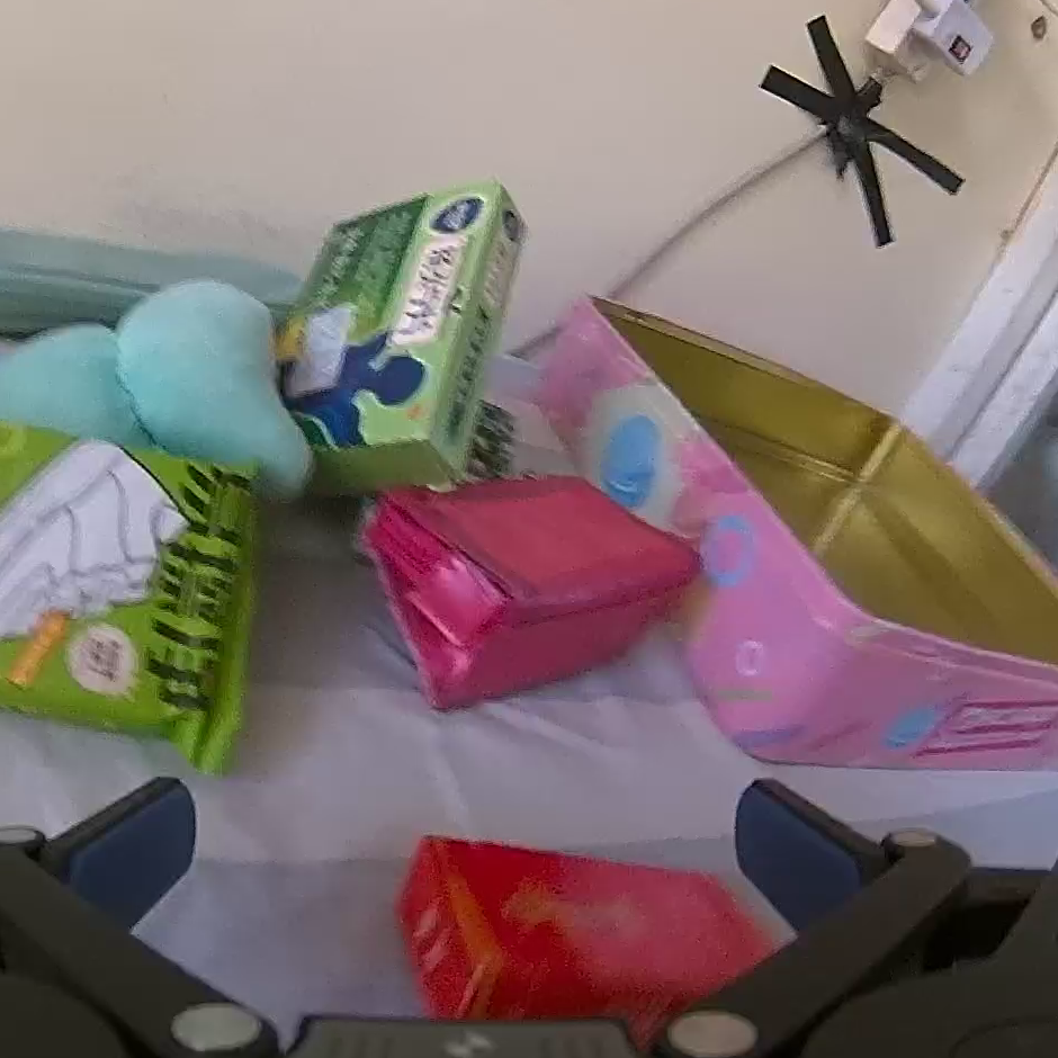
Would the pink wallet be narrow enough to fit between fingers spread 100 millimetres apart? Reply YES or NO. YES
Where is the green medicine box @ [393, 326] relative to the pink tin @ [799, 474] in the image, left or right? Left
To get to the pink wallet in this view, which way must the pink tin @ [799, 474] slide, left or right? Left
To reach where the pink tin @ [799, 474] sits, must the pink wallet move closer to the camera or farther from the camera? Farther
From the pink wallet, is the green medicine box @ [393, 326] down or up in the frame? Up
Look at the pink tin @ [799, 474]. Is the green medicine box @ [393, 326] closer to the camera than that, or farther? Closer
